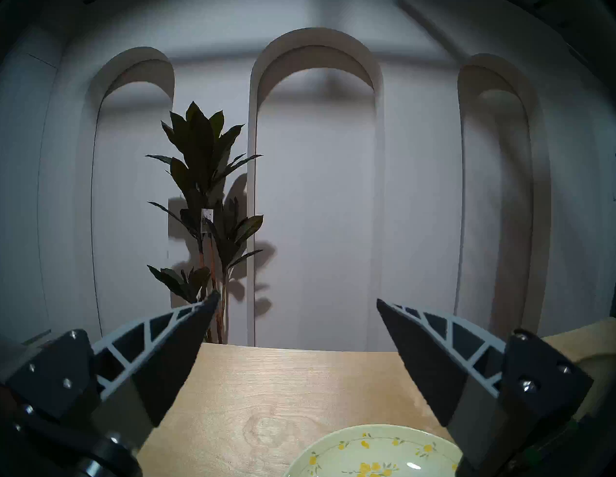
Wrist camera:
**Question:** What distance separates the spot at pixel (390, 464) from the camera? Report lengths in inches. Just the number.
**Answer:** 7.4

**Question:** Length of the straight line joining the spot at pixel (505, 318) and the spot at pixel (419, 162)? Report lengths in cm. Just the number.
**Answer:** 140.9

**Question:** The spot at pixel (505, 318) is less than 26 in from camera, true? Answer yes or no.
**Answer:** No.

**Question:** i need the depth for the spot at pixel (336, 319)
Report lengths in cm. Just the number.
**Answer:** 159.8

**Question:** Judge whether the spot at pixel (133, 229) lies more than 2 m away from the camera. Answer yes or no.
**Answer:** No.

